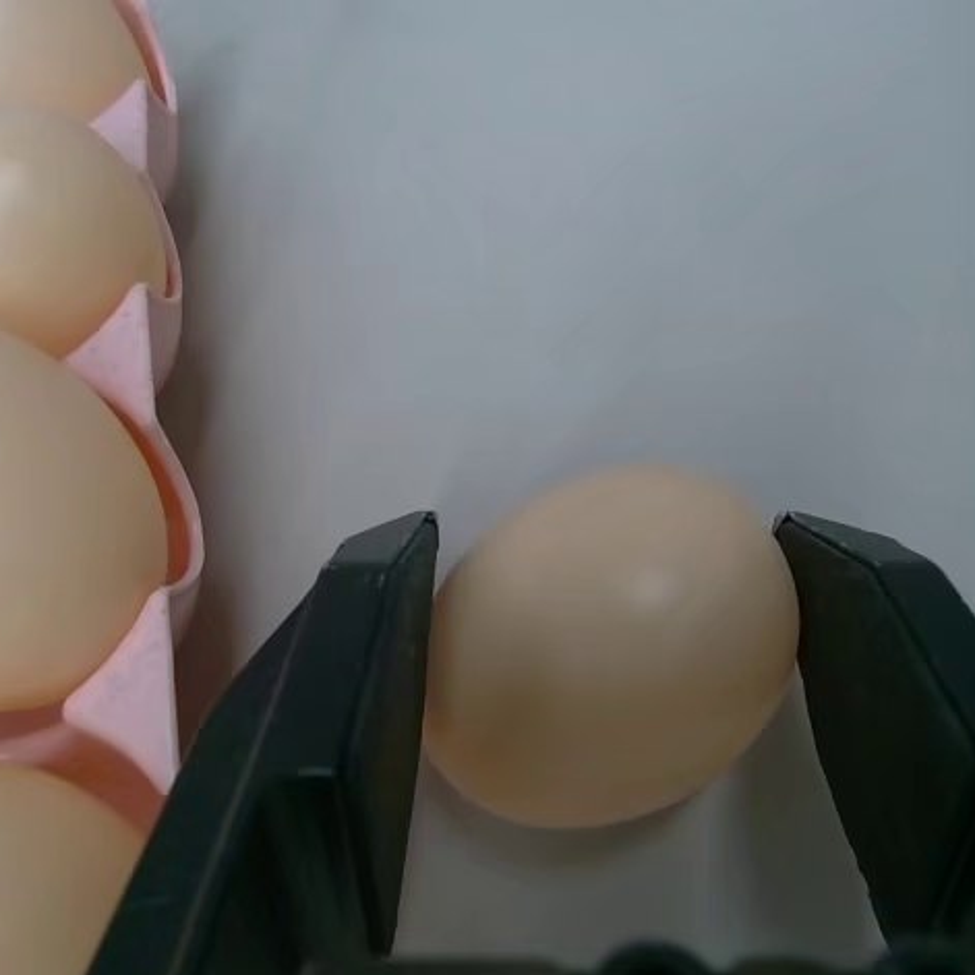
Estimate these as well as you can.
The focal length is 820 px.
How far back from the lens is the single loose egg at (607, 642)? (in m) ~0.082 metres
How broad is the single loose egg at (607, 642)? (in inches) ~1.6 inches
